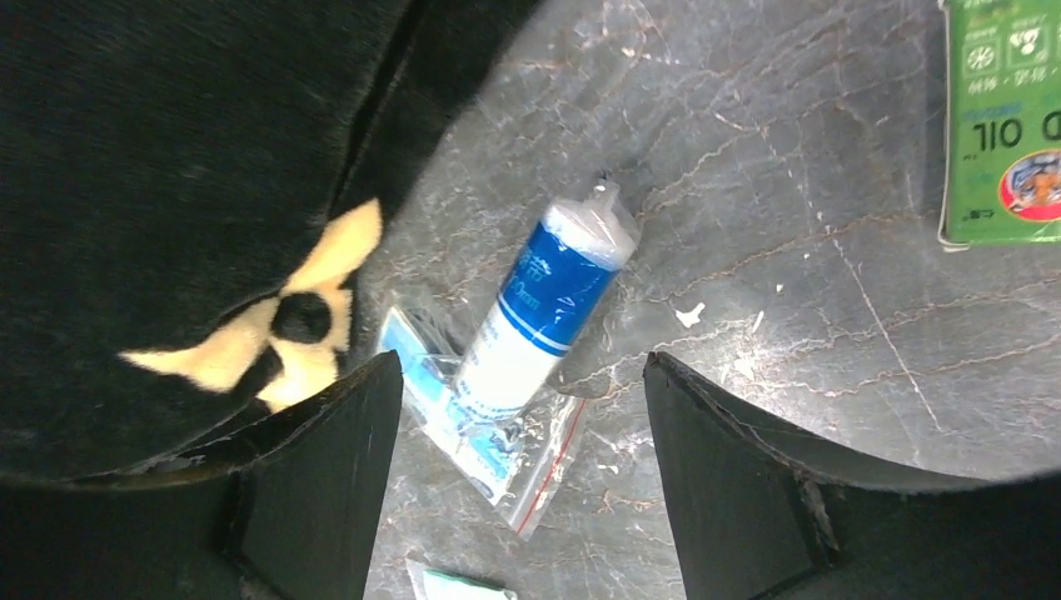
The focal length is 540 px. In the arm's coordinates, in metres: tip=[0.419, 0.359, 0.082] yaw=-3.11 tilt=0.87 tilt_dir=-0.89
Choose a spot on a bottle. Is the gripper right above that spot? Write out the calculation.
Bottle: pixel (579, 246)
Spot straight below the gripper: (628, 312)
Gap right in the picture ≈ 0.001 m
Gap up in the picture ≈ 0.029 m
Picture right, in the arm's axes = (cos(yaw), sin(yaw)) = (cos(-3.11), sin(-3.11)) = (-1.000, -0.032)
Picture up, in the arm's axes = (-sin(yaw), cos(yaw)) = (0.032, -1.000)
Move = gap right × picture right + gap up × picture up = 0.001 × (-1.000, -0.032) + 0.029 × (0.032, -1.000) = (0.000, -0.029) m
Goal = tip + move = (0.419, 0.359) + (0.000, -0.029) = (0.419, 0.330) m
Distance to move = √(0.000² + (-0.029)²) = 0.029 m
Lined up (within 0.02 m)? 0.029 ≥ 0.02, so no
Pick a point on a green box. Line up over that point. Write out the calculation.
Green box: pixel (1004, 31)
Spot straight below the gripper: (628, 312)
Gap right in the picture ≈ 0.094 m
Gap up in the picture ≈ 0.080 m
Picture right, in the arm's axes = (cos(yaw), sin(yaw)) = (cos(-3.11), sin(-3.11)) = (-1.000, -0.032)
Picture up, in the arm's axes = (-sin(yaw), cos(yaw)) = (0.032, -1.000)
Move = gap right × picture right + gap up × picture up = 0.094 × (-1.000, -0.032) + 0.080 × (0.032, -1.000) = (-0.091, -0.083) m
Goal = tip + move = (0.419, 0.359) + (-0.091, -0.083) = (0.328, 0.276) m
Distance to move = √((-0.091)² + (-0.083)²) = 0.123 m
Already lined up (within 0.02 m)? 0.123 ≥ 0.02, so no
